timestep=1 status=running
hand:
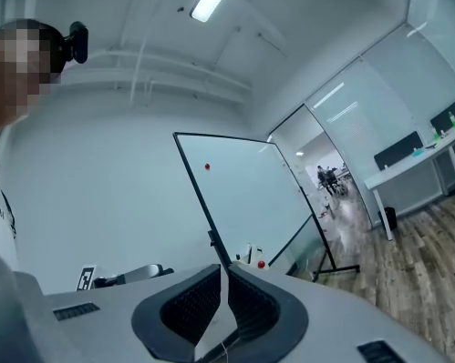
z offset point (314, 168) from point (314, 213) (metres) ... 2.22
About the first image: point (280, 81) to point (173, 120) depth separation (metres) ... 0.42
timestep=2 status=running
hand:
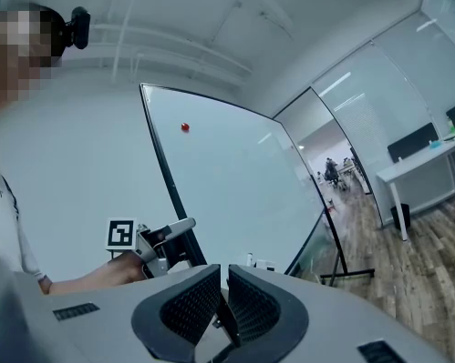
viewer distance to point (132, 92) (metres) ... 1.28
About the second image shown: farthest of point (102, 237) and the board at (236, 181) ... point (102, 237)
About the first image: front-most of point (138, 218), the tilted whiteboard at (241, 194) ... tilted whiteboard at (241, 194)
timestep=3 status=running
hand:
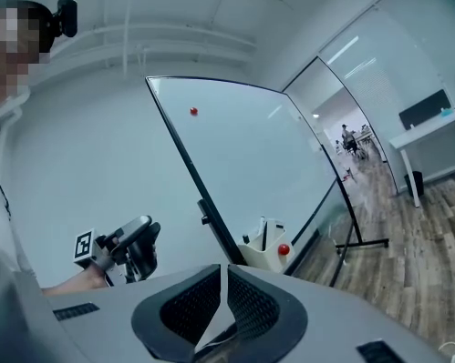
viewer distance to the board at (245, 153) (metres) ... 0.61
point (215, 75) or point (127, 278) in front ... point (127, 278)
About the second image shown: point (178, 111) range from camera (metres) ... 0.49
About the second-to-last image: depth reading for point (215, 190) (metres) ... 0.43
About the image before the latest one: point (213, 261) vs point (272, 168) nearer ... point (213, 261)
